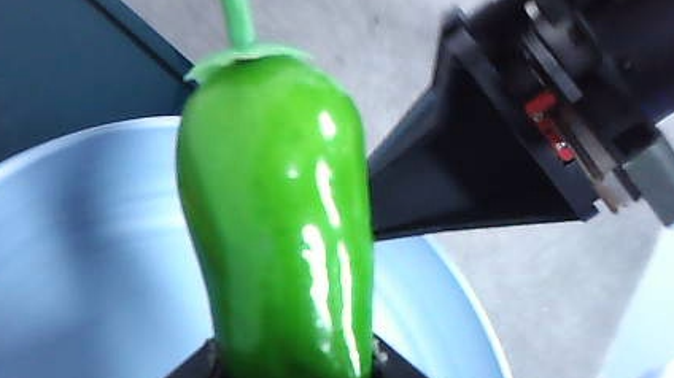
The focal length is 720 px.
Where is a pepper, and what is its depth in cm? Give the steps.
Location: (272, 146)
Edge pixels: (204, 277), (372, 261)
Apparent size = sqrt((372 - 204)^2 + (277 - 261)^2) = 169 px
True size ≈ 2.7 cm
Depth = focal length * true size / apparent size = 720 * 2.7 / 169 = 11.5 cm
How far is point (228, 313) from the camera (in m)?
0.112
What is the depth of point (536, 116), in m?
0.216
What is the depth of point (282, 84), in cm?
11.0
